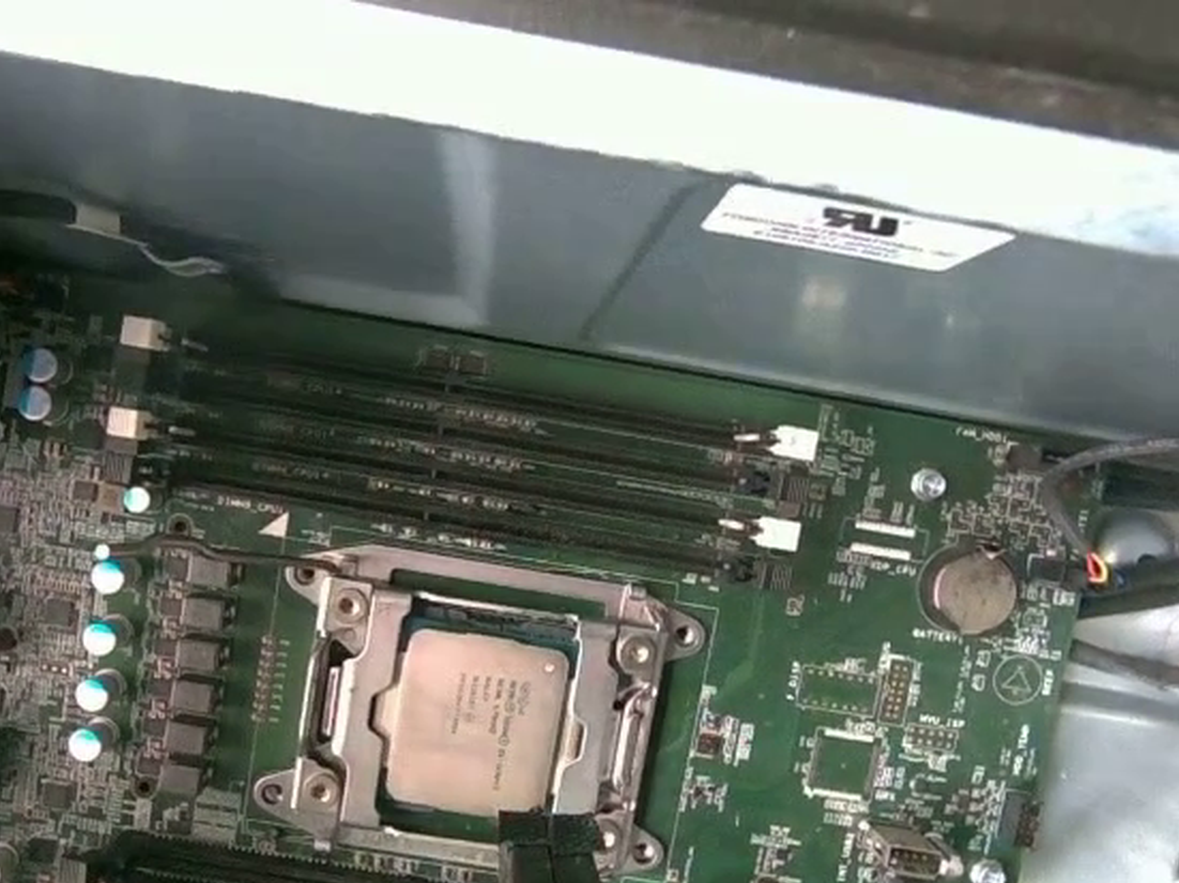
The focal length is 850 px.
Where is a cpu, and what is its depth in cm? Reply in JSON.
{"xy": [473, 721], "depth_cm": 20.5}
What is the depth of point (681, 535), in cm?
20.8
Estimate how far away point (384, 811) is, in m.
0.21
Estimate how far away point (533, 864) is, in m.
0.14
